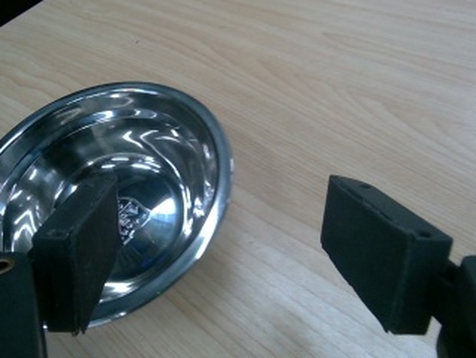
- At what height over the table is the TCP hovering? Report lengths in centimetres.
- 6.5 cm
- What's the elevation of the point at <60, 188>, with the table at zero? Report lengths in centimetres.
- 1.7 cm
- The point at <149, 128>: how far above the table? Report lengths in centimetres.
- 2.8 cm
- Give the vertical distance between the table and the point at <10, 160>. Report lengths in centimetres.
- 4.0 cm
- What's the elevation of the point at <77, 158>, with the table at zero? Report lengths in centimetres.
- 2.0 cm
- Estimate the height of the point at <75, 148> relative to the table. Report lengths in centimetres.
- 2.5 cm
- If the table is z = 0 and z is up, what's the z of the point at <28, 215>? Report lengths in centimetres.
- 2.3 cm
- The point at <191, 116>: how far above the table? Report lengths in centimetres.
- 4.4 cm
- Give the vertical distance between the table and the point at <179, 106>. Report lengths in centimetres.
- 4.4 cm
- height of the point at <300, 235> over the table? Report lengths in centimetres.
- 0.0 cm
